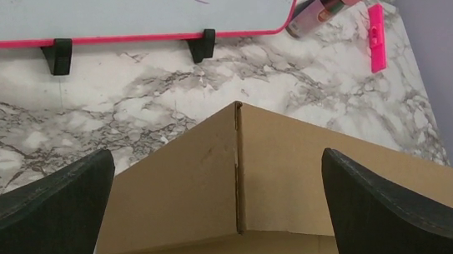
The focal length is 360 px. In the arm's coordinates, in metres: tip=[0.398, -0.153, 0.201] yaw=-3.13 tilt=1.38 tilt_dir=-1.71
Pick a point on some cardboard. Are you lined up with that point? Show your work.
Cardboard: at (216, 231)
Where the gripper would land if lowered vertically: (81, 217)
Offset right in the picture ≈ 0.016 m
Offset up in the picture ≈ -0.026 m
Picture right, in the arm's axes = (cos(yaw), sin(yaw)) = (cos(-3.13), sin(-3.13)) = (-1.000, -0.012)
Picture up, in the arm's axes = (-sin(yaw), cos(yaw)) = (0.012, -1.000)
Move = offset right * picture right + offset up * picture up = 0.016 * (-1.000, -0.012) + (-0.026) * (0.012, -1.000) = (-0.016, 0.026) m
Goal = tip + move = (0.398, -0.153) + (-0.016, 0.026) = (0.382, -0.127) m
Length of the move = sqrt((-0.016)^2 + 0.026^2) = 0.031 m
Lined up (within 0.02 m)? 0.031 >= 0.02, so no
